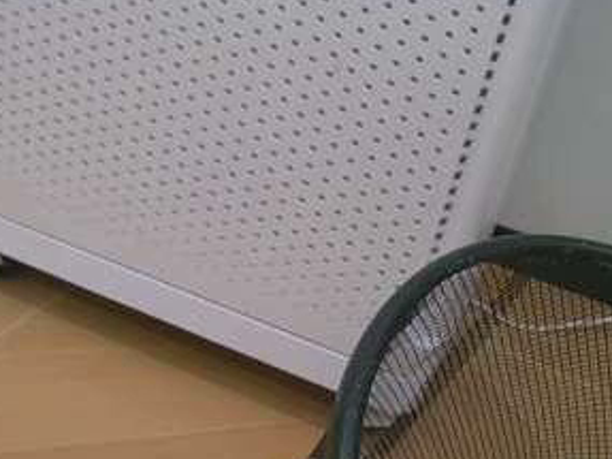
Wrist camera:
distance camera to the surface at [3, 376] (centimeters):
80.8
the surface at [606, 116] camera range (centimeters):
114.1
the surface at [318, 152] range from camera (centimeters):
71.9
